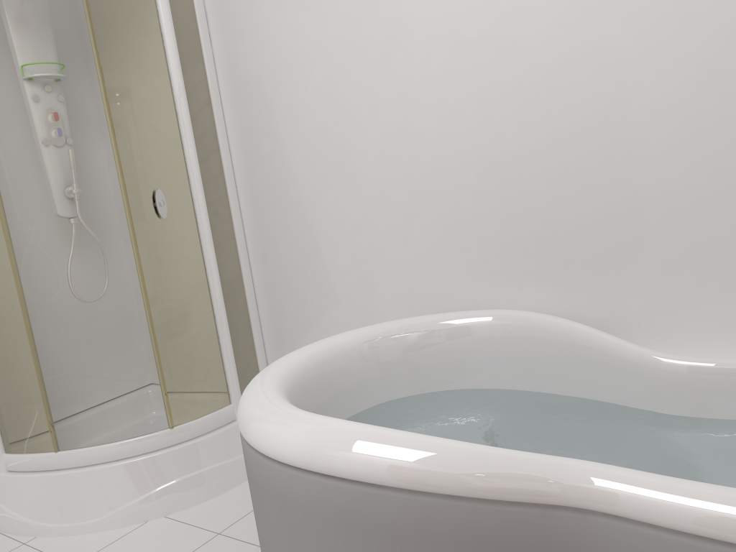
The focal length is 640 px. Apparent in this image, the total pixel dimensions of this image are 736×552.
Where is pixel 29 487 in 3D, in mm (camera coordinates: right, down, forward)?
(-1215, 760, 2290)

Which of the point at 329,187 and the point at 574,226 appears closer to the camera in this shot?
the point at 574,226

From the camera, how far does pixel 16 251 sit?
2734 mm

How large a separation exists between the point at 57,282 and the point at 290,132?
133 centimetres

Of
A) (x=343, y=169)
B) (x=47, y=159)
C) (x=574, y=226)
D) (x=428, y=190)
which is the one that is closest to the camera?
(x=574, y=226)

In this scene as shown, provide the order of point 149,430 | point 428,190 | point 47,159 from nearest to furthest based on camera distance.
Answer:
1. point 428,190
2. point 47,159
3. point 149,430

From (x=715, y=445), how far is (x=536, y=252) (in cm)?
75

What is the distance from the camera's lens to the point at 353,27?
2147 millimetres

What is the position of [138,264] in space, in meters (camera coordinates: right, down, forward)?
(-0.81, -0.04, 2.25)

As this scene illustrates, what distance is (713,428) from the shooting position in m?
1.45

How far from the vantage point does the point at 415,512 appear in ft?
3.64

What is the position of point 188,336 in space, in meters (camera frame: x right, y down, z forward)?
(-0.67, 0.22, 2.38)

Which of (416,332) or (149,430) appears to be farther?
(149,430)

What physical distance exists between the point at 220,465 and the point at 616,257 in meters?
1.61

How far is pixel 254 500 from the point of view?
55.9 inches

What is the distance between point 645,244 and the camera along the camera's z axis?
1.75 m

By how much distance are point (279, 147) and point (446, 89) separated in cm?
74

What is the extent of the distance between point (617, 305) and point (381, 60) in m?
1.08

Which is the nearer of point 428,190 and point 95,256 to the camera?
point 428,190

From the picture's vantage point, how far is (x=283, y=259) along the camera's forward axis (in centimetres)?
255

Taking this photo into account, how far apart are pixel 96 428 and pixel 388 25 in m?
2.19

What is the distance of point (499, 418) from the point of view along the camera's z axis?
1671 millimetres

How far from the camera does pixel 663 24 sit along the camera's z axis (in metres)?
1.62
